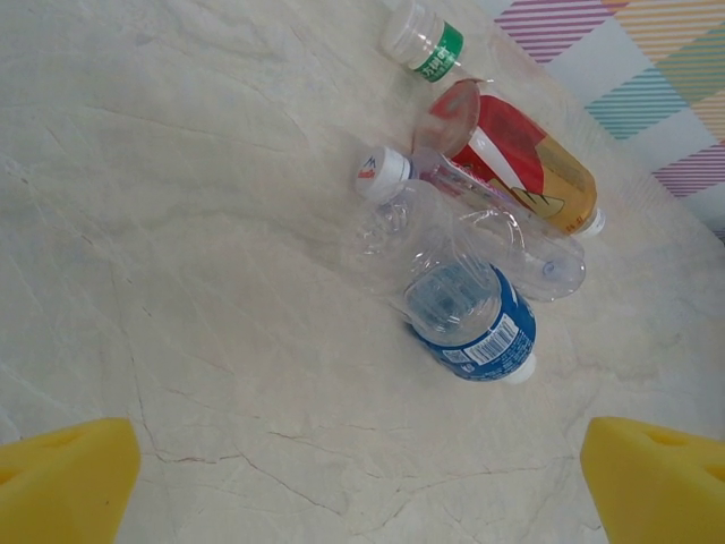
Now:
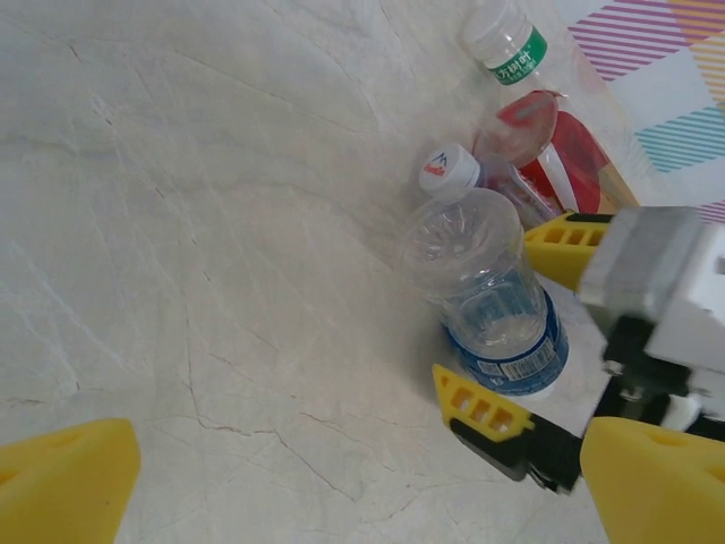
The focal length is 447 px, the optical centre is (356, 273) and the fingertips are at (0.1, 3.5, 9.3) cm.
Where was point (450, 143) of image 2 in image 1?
[380, 146]
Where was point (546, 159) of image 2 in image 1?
[478, 143]
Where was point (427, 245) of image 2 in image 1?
[366, 244]
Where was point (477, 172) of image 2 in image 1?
[407, 168]
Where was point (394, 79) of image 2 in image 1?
[318, 96]
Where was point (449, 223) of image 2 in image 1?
[384, 220]
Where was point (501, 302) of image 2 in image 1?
[445, 285]
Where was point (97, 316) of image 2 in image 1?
[36, 368]
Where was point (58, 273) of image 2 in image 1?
out of view
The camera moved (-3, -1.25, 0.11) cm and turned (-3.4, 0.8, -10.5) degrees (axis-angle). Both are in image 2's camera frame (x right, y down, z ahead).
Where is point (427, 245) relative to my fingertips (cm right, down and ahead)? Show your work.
Match in image 1: (366, 244)
Lens distortion: small
Corrected for the turn = (366, 244) rotated by (3.4, -0.8, 10.5) degrees = (367, 219)
Parallax in x = 367 - 427 = -60 px
Pixels from centre = 367 - 356 = 11 px
Depth = (focal length * move right - pixels from centre * move ahead) / parallax = (447 * (-3) - 11 * 0.11) / (-60) = (-1341 - 1.21) / (-60) = -1342.21 / (-60) = 22.4 cm
Right of the camera = (x - centre x) * depth / focal length = (427 - 356) * 22.4 / 447 = 3.6 cm
Down from the camera = (y - centre y) * depth / focal length = (245 - 273) * 22.4 / 447 = -1.4 cm
From the fingertips = (right, down, depth) - fingertips = (3.6, -1.4, 22.4) - (0.1, 3.5, 9.3) = (3.5, -4.9, 13.1) cm
Would the fingertips close on that exact spot? no
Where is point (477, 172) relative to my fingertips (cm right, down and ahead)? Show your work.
Match in image 1: (407, 168)
Lens distortion: small
Corrected for the turn = (407, 168) rotated by (3.4, -0.8, 10.5) degrees = (422, 151)
Parallax in x = 422 - 477 = -55 px
Pixels from centre = 422 - 356 = 66 px
Depth = (focal length * move right - pixels from centre * move ahead) / parallax = (447 * (-3) - 66 * 0.11) / (-55) = (-1341 - 7.26) / (-55) = -1348.26 / (-55) = 24.5 cm
Right of the camera = (x - centre x) * depth / focal length = (477 - 356) * 24.5 / 447 = 6.6 cm
Down from the camera = (y - centre y) * depth / focal length = (172 - 273) * 24.5 / 447 = -5.5 cm
From the fingertips = (right, down, depth) - fingertips = (6.6, -5.5, 24.5) - (0.1, 3.5, 9.3) = (6.5, -9.0, 15.2) cm
Would the fingertips close on that exact spot? no
